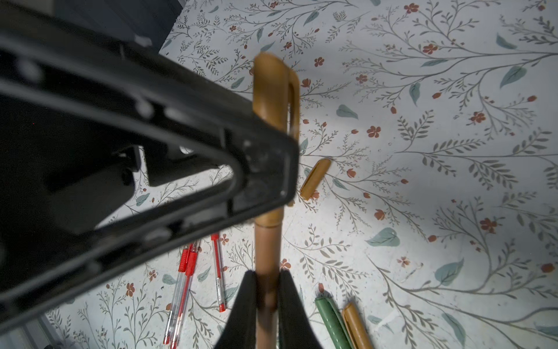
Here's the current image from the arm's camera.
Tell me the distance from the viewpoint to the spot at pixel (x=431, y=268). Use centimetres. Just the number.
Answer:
20.1
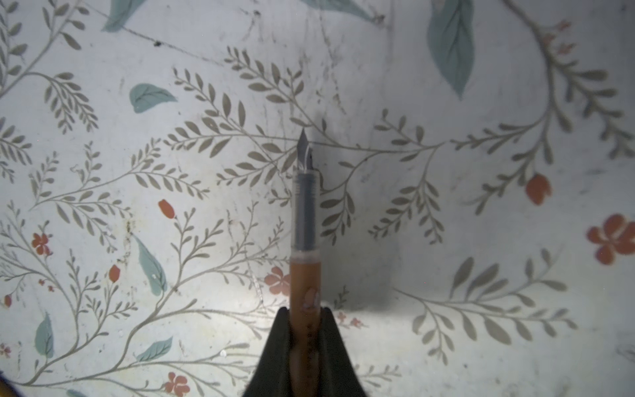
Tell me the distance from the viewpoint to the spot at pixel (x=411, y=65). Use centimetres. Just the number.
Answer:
8.2
